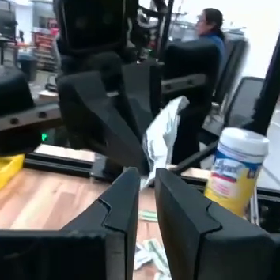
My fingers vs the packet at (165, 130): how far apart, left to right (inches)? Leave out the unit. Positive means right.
0.4
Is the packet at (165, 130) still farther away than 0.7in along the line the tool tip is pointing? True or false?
True.
